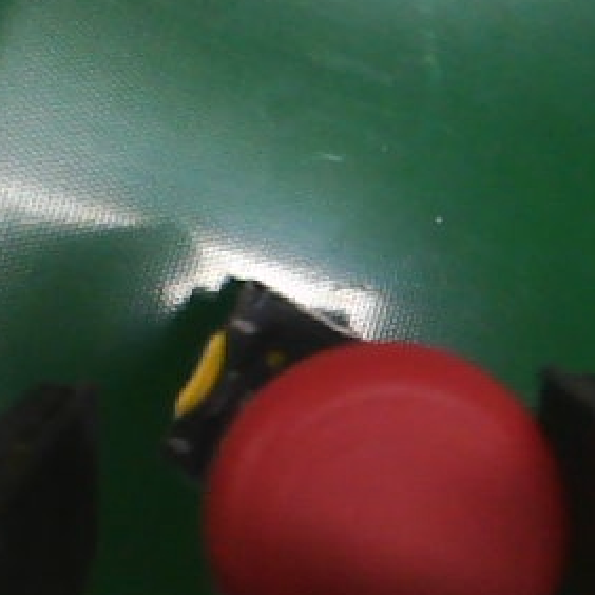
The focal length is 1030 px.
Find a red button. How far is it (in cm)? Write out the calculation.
Pixel: (385, 517)
Opposite edges: (205, 527), (564, 527)
Span in pixels = 564 - 205 = 359 px
True span ≈ 3.7 cm
Distance = focal length × true span / span in pixels = 1030 × 3.7 / 359 = 10.6 cm
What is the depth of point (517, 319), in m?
0.189
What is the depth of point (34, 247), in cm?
17.4
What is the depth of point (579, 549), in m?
0.111
